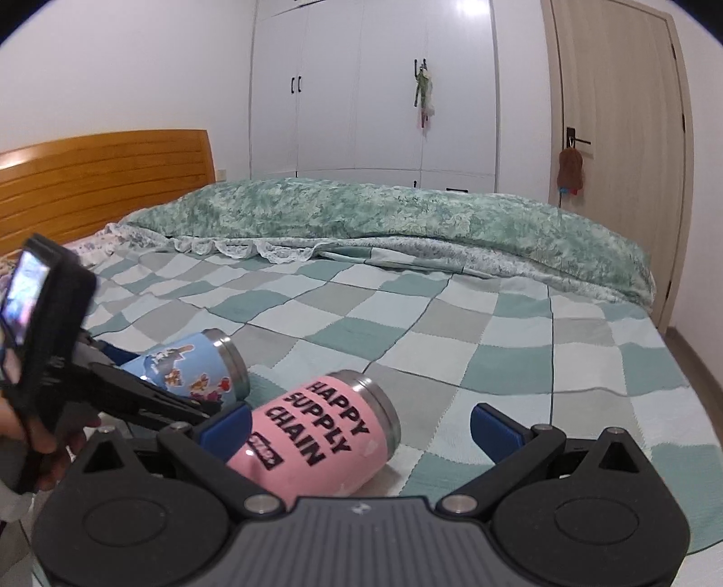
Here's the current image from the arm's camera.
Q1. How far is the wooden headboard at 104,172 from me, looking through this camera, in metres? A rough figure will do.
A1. 1.14 metres

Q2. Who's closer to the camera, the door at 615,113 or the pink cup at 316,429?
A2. the pink cup

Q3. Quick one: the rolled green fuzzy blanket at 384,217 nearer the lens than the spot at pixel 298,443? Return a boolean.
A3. false

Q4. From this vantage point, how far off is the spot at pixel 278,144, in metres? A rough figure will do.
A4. 2.04 metres

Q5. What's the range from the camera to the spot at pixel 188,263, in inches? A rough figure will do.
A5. 30 inches

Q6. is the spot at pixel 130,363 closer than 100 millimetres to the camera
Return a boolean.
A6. false

